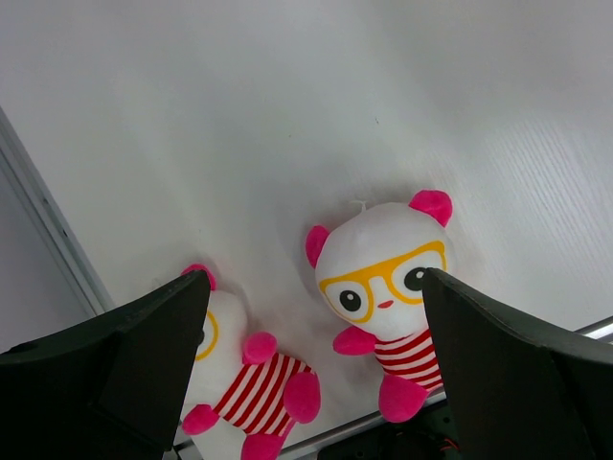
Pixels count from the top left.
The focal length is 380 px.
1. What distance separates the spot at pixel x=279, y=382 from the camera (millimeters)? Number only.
358
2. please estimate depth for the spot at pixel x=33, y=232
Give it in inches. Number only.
17.7
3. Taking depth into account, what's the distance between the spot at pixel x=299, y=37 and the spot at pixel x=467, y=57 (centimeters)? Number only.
15.8
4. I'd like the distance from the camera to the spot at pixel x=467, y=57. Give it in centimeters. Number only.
34.1
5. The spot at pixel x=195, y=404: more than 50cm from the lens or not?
Nope.
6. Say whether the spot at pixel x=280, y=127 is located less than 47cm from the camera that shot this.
Yep.
